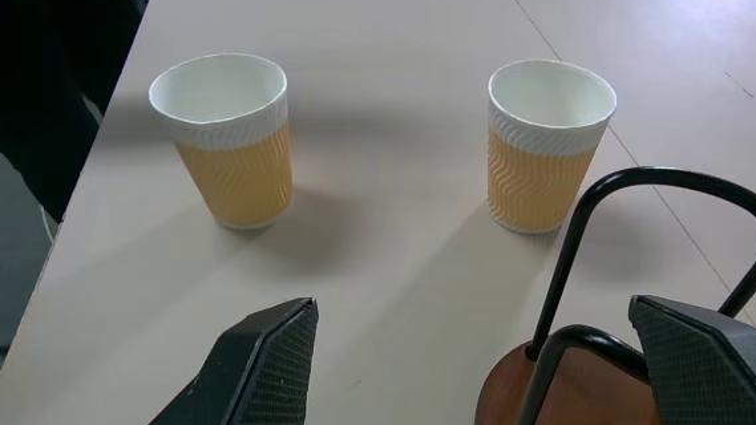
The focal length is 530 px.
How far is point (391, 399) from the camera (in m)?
0.256
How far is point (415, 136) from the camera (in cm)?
40.8
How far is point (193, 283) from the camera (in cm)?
30.7
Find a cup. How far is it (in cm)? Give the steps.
Location: (550, 112)
Opposite edges: (550, 230), (553, 62)
Apparent span = √((553 - 550)² + (230 - 62)²) = 168 px
True span ≈ 10.3 cm
Depth = focal length · true span / apparent span = 530 · 10.3 / 168 = 32.5 cm
